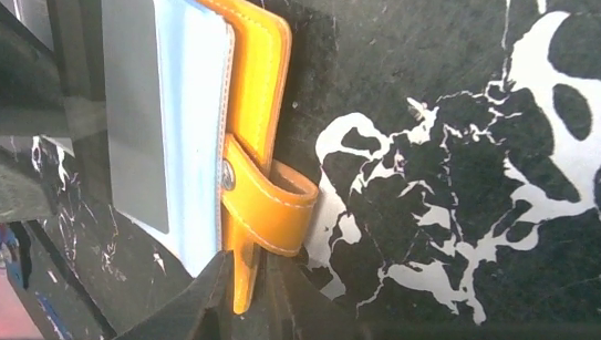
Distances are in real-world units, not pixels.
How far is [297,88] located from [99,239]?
176 millimetres

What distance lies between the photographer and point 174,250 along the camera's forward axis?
16.8 cm

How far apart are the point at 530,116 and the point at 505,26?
0.67 inches

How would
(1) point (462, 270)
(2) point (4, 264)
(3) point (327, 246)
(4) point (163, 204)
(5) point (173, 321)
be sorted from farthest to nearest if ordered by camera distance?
(2) point (4, 264) > (4) point (163, 204) > (3) point (327, 246) > (1) point (462, 270) > (5) point (173, 321)

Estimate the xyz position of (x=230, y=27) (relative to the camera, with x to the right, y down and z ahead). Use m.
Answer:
(-0.018, -0.036, 0.121)

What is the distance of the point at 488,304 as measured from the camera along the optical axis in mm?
107

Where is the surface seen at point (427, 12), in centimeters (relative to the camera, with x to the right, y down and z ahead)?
(2.5, -3.1, 9.9)

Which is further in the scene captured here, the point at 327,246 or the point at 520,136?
the point at 327,246

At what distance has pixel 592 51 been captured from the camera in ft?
0.272

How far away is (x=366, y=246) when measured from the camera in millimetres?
126

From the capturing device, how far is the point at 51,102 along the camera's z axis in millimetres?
183

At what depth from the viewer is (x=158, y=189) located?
16.1 cm

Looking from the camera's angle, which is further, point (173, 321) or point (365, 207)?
point (365, 207)

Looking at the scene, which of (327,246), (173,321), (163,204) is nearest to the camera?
(173,321)

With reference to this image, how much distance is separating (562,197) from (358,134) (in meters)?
0.045

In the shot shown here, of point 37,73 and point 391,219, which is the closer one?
point 391,219

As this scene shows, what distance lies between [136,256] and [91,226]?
0.156 feet

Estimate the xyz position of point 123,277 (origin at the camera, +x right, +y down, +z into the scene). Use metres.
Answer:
(-0.094, 0.057, 0.243)

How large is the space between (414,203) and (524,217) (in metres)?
0.023

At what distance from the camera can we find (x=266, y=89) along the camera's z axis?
0.403 feet

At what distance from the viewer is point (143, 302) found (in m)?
0.235

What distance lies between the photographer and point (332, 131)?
123 mm
